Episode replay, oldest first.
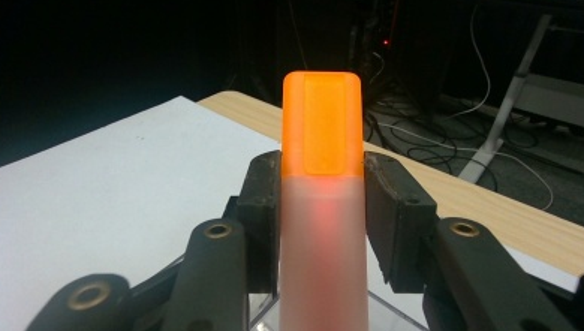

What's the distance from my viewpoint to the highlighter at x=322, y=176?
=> 93 mm
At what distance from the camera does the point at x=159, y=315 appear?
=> 63 mm
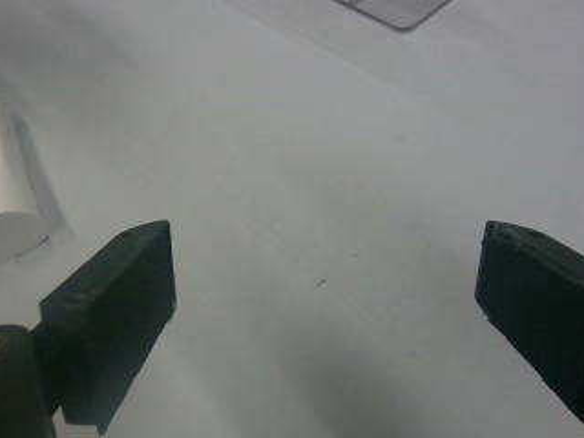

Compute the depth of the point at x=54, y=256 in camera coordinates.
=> 177 mm
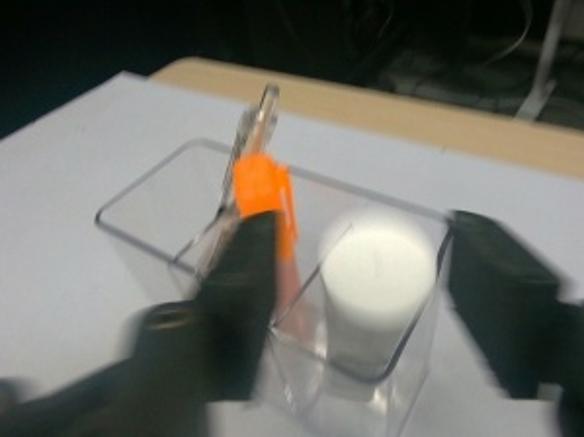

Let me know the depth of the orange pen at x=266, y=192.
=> 147 mm
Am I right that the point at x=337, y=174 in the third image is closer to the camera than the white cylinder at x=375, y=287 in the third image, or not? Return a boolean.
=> false
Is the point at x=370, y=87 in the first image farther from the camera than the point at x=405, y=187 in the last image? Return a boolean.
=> true
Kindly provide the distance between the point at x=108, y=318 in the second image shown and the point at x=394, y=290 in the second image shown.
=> 110 mm
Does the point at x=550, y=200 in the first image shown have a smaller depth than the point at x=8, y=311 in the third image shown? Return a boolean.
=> false
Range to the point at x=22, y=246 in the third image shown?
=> 326 mm
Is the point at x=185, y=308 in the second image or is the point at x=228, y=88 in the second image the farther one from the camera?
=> the point at x=228, y=88 in the second image
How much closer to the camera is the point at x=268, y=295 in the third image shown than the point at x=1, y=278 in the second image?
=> 93 mm
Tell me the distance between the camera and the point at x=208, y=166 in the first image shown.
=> 360 mm
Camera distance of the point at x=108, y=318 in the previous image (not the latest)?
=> 69 mm
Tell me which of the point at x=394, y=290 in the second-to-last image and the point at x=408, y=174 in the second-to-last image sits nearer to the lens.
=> the point at x=394, y=290 in the second-to-last image
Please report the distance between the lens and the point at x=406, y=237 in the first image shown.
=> 75 mm
